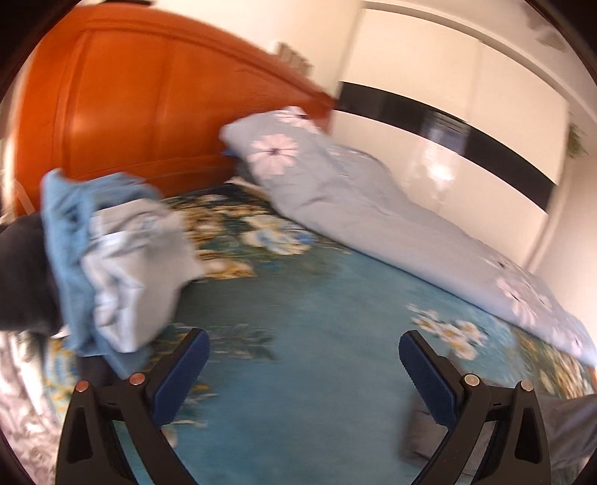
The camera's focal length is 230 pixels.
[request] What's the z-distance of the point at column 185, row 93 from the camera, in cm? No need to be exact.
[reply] 45
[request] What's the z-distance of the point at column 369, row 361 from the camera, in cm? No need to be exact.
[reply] 29
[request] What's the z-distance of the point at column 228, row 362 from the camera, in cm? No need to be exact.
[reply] 24
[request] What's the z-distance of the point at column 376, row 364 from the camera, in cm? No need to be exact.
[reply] 29
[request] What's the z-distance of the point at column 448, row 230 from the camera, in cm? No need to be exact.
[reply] 98
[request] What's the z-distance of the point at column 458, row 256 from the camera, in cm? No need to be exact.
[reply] 63
